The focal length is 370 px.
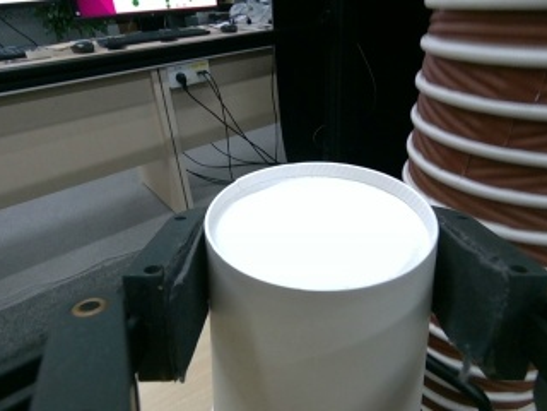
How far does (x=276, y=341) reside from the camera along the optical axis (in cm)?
7.8

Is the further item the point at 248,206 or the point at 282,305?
the point at 248,206

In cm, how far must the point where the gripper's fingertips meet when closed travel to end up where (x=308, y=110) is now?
133.9

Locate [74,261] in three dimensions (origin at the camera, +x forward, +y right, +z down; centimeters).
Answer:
(146.7, -77.4, 21.7)

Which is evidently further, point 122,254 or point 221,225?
point 122,254

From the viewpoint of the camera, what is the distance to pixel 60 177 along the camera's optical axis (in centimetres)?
128.4

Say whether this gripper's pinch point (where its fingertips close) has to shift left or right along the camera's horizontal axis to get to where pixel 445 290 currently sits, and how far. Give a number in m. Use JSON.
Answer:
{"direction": "right", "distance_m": 0.027}

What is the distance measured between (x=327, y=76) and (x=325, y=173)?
48.67 inches

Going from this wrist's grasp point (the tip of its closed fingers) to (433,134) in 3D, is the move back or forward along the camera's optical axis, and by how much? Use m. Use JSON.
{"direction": "forward", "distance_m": 0.019}

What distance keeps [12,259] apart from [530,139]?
5.872 ft

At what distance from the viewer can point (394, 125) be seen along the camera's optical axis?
1.30m

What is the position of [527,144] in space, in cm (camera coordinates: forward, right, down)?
(10.8, 7.7, -1.8)

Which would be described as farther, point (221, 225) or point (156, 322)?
point (221, 225)

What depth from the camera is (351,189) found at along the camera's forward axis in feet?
0.35

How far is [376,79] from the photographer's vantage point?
1.25 meters

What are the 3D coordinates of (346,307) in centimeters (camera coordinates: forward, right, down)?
(7.2, 1.4, 2.0)

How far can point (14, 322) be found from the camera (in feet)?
4.01

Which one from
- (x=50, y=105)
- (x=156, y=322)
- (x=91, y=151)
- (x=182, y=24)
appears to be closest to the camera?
(x=156, y=322)

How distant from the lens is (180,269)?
0.254 ft

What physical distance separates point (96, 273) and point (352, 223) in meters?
1.49

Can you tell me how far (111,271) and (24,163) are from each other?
46.6 centimetres

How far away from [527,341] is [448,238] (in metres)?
0.03

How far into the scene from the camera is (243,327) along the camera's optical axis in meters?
0.08

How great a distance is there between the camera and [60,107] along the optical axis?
1.20m

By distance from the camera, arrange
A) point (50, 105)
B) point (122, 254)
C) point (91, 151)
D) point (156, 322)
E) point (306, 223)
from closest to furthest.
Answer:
point (156, 322) < point (306, 223) < point (50, 105) < point (91, 151) < point (122, 254)

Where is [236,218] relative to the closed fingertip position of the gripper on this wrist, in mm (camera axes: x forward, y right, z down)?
(-18, -23, -4)

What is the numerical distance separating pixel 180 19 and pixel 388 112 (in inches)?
41.71
